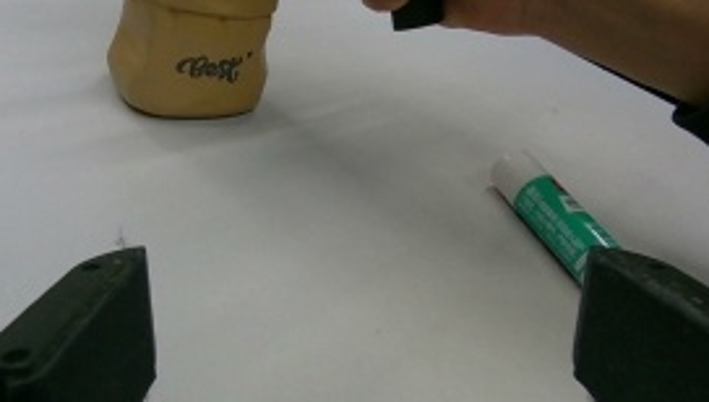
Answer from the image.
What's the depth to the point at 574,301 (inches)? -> 10.6 inches
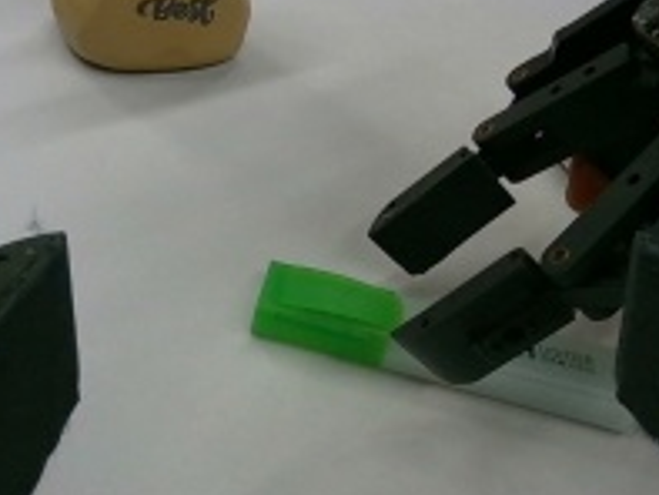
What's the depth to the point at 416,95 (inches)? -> 13.4 inches
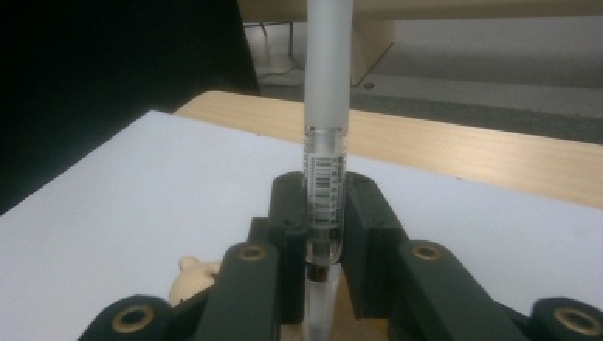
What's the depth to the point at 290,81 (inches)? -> 77.1 inches
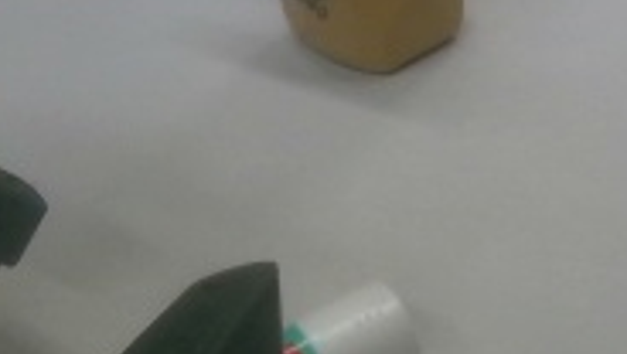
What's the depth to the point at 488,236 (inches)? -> 9.4 inches
